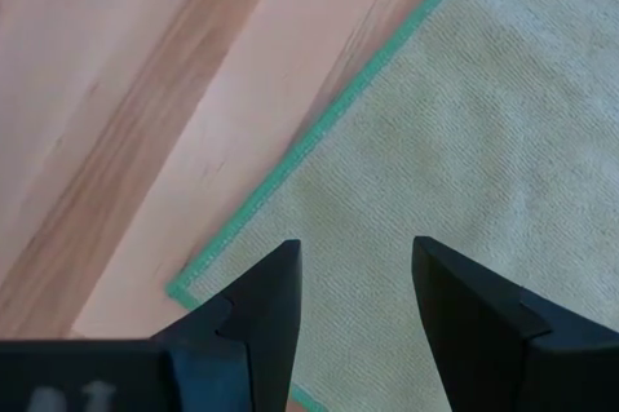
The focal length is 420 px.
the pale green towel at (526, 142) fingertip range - 14.3 cm.
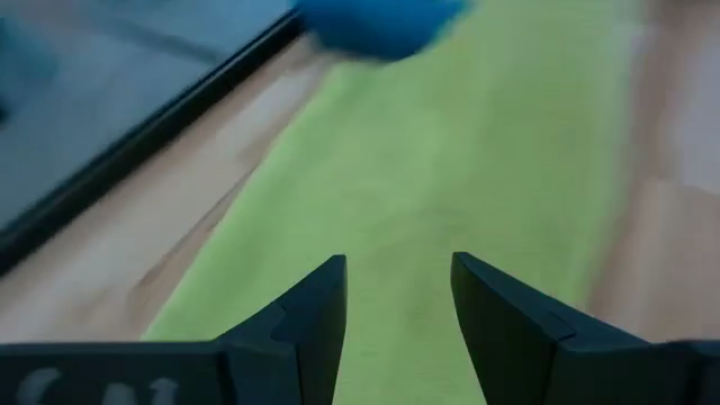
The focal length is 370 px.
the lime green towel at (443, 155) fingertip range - 18.1 cm.
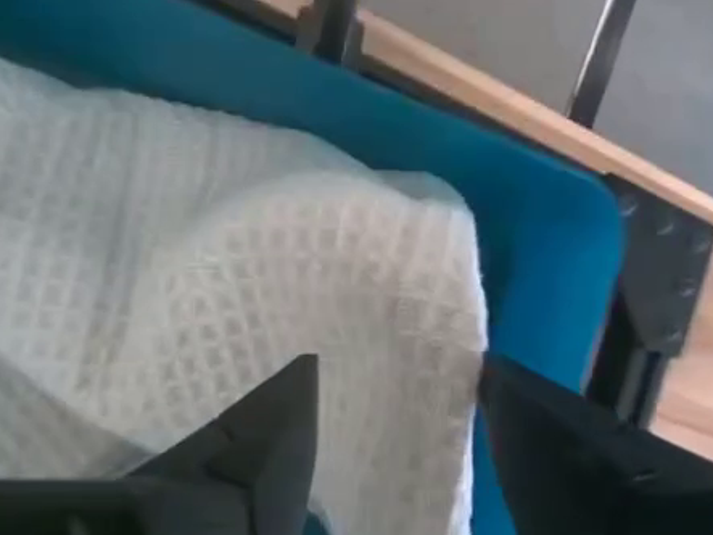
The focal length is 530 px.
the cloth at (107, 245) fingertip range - 9.5 cm.
